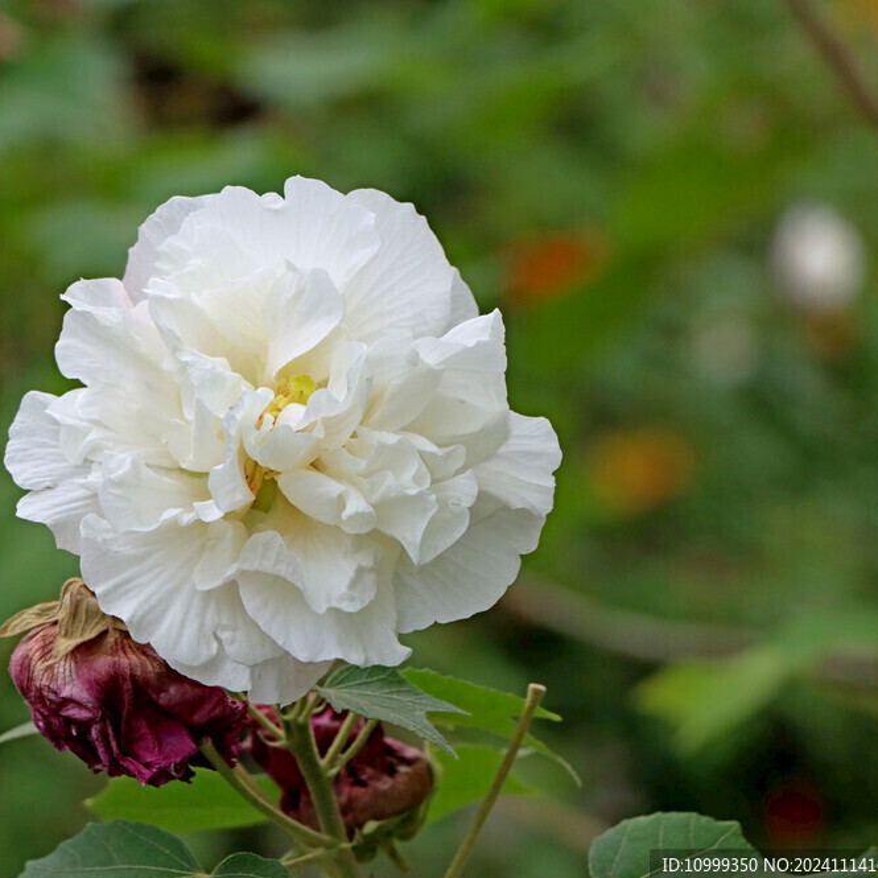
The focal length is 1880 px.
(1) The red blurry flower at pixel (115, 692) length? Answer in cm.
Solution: 4.9 centimeters.
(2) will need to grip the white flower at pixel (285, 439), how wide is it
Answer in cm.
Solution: 9.9 centimeters.
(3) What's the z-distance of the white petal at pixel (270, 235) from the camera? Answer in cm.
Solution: 36.7 centimeters.
